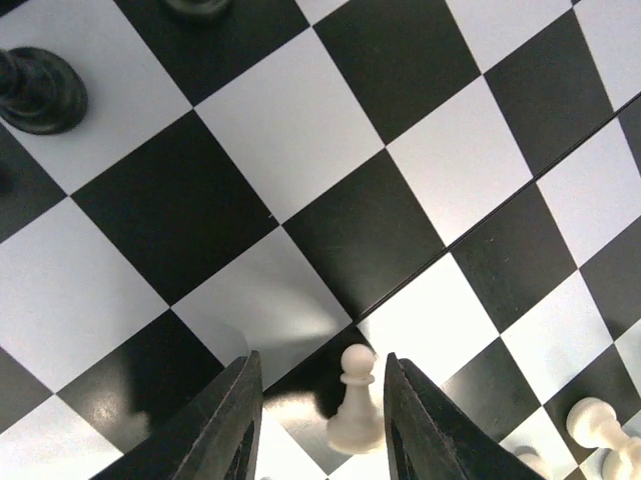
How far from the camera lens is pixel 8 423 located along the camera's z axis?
0.280 feet

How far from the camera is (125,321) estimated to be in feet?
0.29

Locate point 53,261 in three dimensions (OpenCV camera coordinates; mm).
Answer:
(-57, 4, 82)

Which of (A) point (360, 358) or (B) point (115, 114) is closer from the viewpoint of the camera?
(B) point (115, 114)

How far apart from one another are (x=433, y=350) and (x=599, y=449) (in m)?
0.08

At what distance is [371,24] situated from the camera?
8.9 cm

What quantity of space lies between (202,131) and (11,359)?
64mm

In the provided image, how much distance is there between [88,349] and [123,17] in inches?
2.77

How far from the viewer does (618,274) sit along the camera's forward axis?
0.12 meters

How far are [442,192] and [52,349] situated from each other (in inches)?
3.86

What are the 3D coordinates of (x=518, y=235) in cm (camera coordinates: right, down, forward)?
(5.5, -0.2, 10.9)

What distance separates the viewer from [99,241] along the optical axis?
83mm

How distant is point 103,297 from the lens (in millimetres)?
85

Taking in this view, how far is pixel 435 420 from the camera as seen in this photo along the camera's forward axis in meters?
0.06

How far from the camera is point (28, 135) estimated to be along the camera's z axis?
0.08 meters

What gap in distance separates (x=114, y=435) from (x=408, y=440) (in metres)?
0.07

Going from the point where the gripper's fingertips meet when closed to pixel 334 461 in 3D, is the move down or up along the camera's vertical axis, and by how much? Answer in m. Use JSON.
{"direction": "down", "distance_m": 0.027}

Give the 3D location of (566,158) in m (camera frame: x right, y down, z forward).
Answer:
(0.068, -0.024, 0.108)

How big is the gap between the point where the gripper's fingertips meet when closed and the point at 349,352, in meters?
0.01

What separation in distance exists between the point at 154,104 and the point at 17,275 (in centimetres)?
4.6

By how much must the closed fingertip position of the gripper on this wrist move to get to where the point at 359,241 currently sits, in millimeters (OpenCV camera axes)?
(9, -33, 2)

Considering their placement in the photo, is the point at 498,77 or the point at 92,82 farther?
the point at 498,77

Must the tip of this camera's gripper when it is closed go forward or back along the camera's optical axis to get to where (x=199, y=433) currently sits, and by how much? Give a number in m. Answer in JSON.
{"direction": "back", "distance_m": 0.038}

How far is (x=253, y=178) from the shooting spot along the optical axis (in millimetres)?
89
